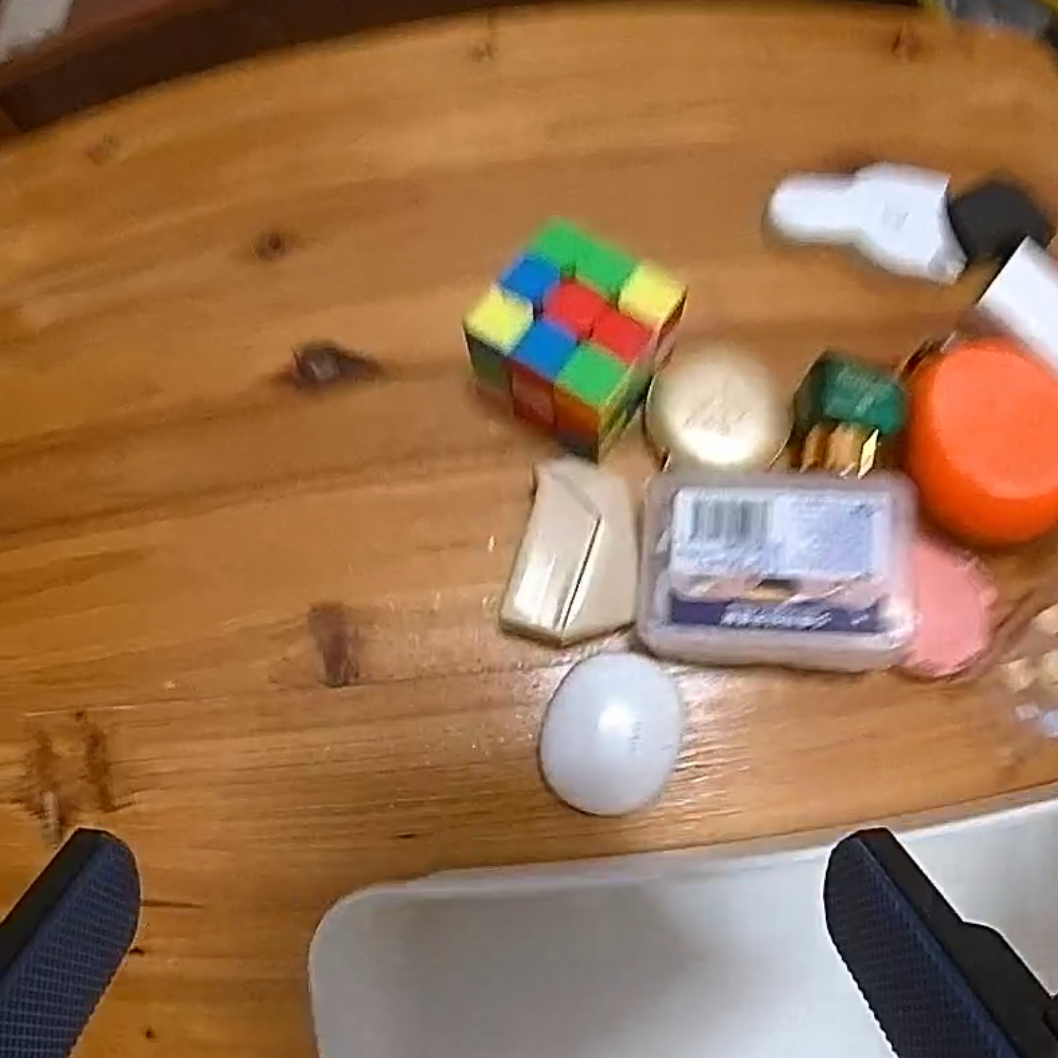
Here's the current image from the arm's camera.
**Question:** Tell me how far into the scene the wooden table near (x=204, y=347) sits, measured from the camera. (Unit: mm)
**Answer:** 323mm.

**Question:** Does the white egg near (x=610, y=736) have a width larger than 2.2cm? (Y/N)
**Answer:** Y.

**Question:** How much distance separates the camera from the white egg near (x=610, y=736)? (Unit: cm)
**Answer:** 25.7cm.

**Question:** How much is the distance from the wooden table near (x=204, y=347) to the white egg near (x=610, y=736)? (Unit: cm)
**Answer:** 22.6cm.

